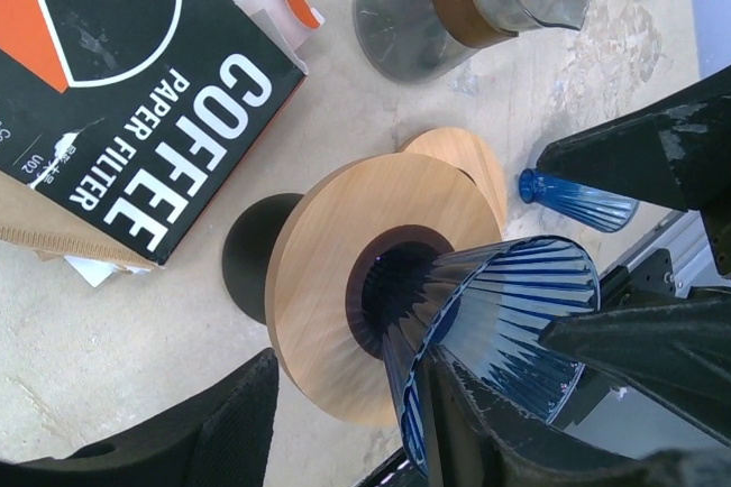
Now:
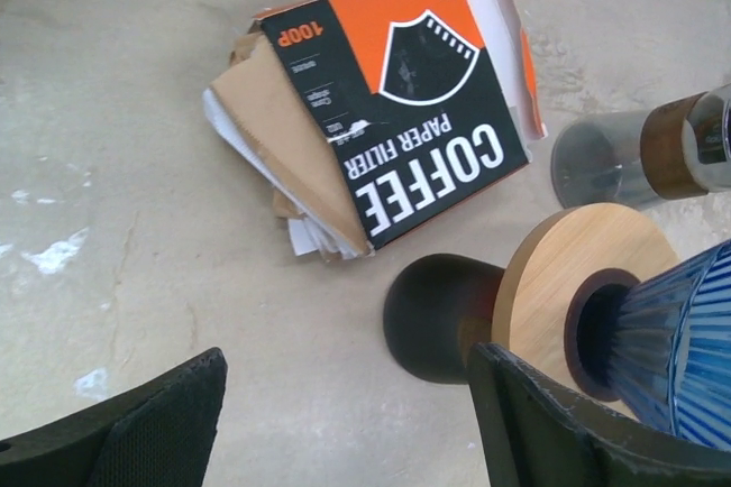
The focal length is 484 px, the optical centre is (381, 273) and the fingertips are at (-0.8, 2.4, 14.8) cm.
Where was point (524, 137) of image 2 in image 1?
[291, 41]
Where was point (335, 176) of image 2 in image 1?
[70, 213]
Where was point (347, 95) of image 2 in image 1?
[29, 112]
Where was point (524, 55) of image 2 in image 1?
out of view
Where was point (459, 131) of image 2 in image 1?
[202, 81]
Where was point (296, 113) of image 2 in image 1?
out of view
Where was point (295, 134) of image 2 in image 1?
out of view
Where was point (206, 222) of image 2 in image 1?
out of view
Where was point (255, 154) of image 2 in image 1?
out of view
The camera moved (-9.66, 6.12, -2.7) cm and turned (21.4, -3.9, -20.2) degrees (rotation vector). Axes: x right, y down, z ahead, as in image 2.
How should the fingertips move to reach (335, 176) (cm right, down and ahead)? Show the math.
Same point in image 1: (70, 213)
Lens distortion: small
With the camera's turn undone = (70, 213) rotated by (-21.4, 3.9, 20.2) degrees = (125, 297)
Shift in x = 125 - 335 = -210 px
Pixels from centre = 125 - 381 = -256 px
Depth = (focal length × move right - pixels from centre × move ahead) / shift = (484 × (-9.66) - (-256) × (-2.7)) / (-210) = (-4675.44 - 691.2) / (-210) = -5366.64 / (-210) = 25.6 cm
Right of the camera = (x - centre x) × depth / focal length = (335 - 381) × 25.6 / 484 = -2.4 cm
Down from the camera = (y - centre y) × depth / focal length = (176 - 273) × 25.6 / 484 = -5.1 cm
From the fingertips = (right, down, depth) - fingertips = (-2.4, -5.1, 25.6) - (-0.8, 2.4, 14.8) = (-1.6, -7.5, 10.8) cm
Would closing now pinch that exact spot? no
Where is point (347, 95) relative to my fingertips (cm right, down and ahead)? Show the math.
Same point in image 1: (29, 112)
Lens distortion: small
With the camera's turn undone = (29, 112) rotated by (-21.4, 3.9, 20.2) degrees = (141, 206)
Shift in x = 141 - 347 = -206 px
Pixels from centre = 141 - 381 = -240 px
Depth = (focal length × move right - pixels from centre × move ahead) / shift = (484 × (-9.66) - (-240) × (-2.7)) / (-206) = (-4675.44 - 648) / (-206) = -5323.44 / (-206) = 25.8 cm
Right of the camera = (x - centre x) × depth / focal length = (347 - 381) × 25.8 / 484 = -1.8 cm
Down from the camera = (y - centre y) × depth / focal length = (95 - 273) × 25.8 / 484 = -9.5 cm
From the fingertips = (right, down, depth) - fingertips = (-1.8, -9.5, 25.8) - (-0.8, 2.4, 14.8) = (-1.0, -11.9, 11.0) cm
Would closing now pinch that exact spot? no
